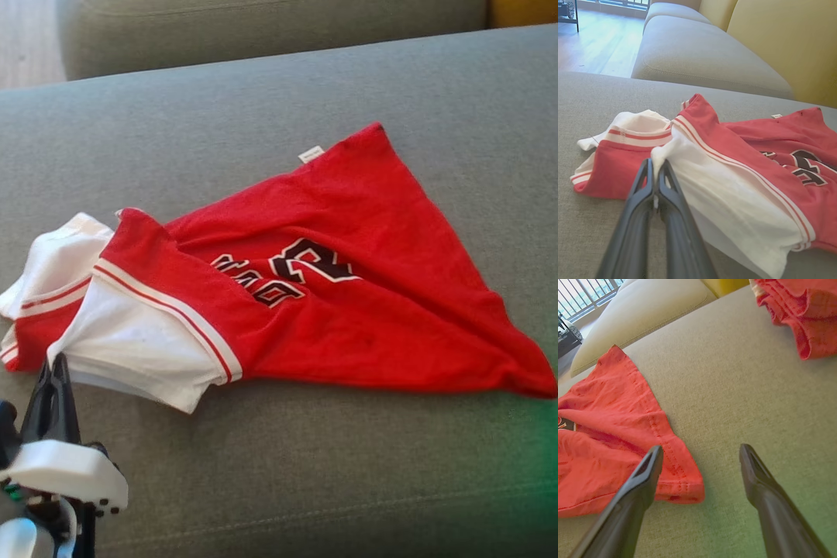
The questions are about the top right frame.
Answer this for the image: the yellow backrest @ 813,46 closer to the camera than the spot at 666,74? No.
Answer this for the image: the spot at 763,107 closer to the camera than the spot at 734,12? Yes.
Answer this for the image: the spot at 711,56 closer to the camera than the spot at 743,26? Yes.
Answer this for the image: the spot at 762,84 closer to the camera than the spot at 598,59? Yes.
